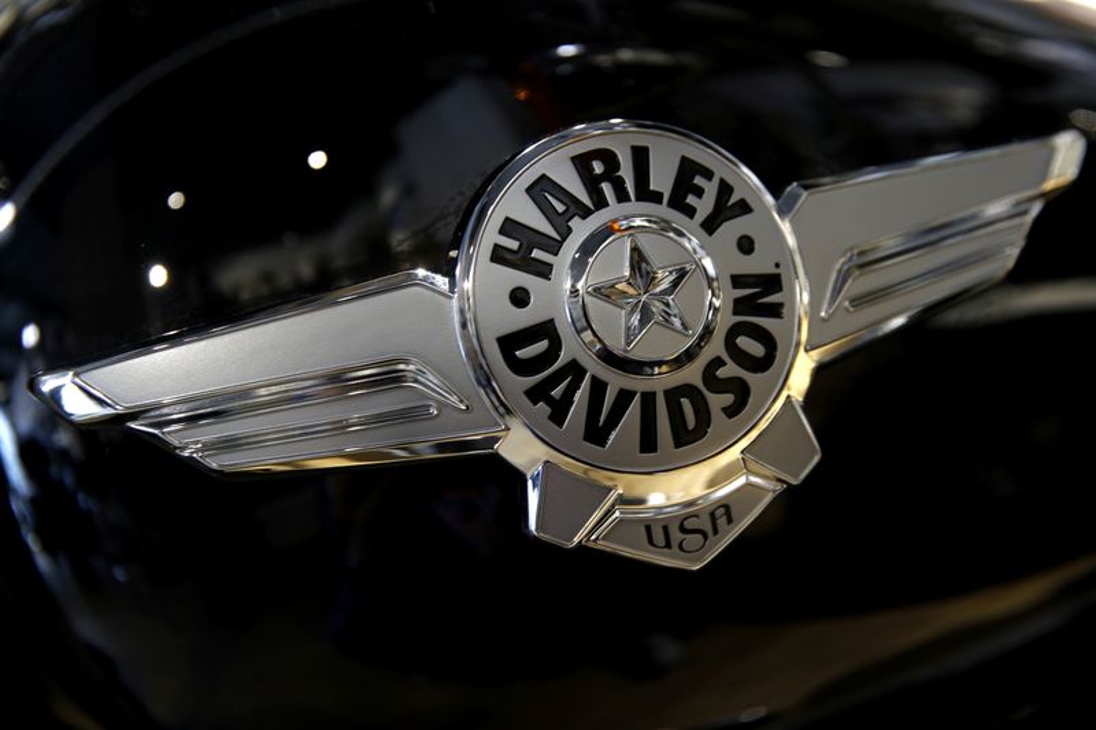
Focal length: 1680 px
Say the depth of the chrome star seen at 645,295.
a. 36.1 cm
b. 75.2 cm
a
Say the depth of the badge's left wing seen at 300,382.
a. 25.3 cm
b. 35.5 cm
b
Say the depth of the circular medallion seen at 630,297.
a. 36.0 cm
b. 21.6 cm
a
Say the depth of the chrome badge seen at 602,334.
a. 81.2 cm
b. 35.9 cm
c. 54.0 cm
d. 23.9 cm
b
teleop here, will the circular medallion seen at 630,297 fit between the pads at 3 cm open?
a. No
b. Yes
a
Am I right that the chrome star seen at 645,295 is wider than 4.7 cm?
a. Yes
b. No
b
